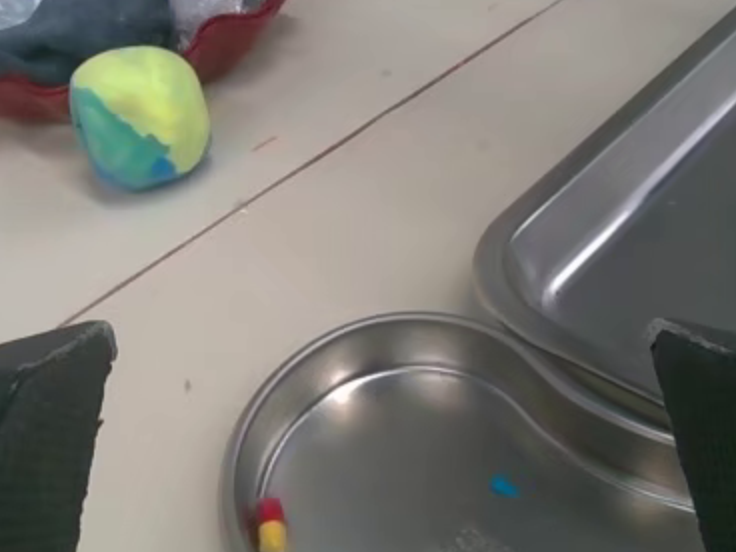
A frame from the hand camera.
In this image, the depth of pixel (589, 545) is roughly 22 centimetres.
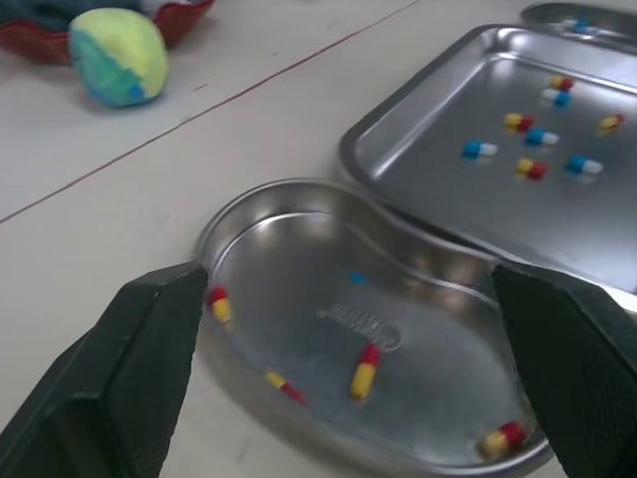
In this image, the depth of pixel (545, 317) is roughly 8 centimetres.
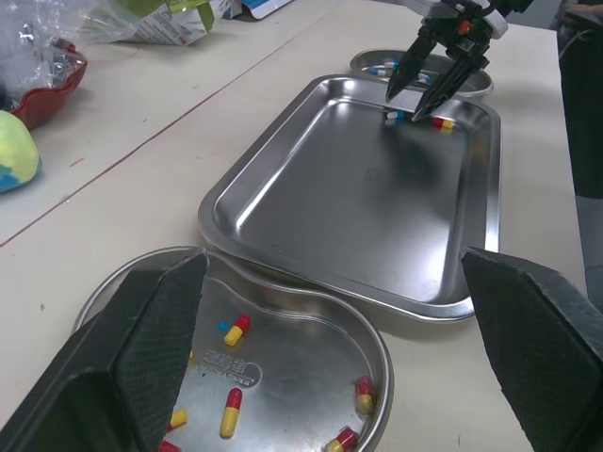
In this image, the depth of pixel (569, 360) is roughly 6 centimetres.
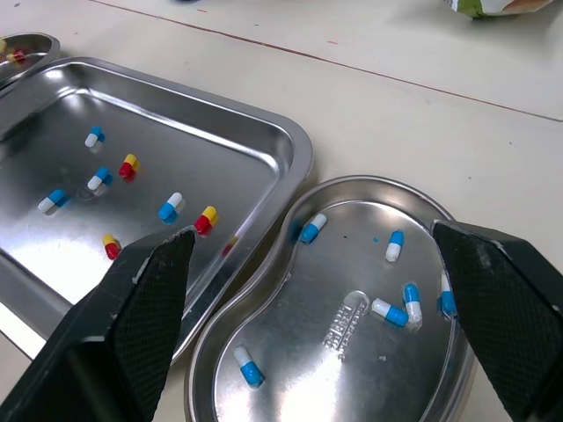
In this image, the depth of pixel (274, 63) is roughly 33 centimetres.
